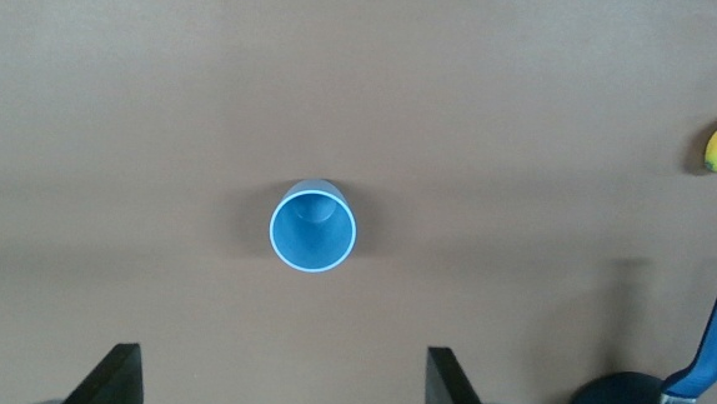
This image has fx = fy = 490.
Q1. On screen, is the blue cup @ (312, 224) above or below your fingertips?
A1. above

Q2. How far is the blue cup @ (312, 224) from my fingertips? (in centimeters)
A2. 37.5

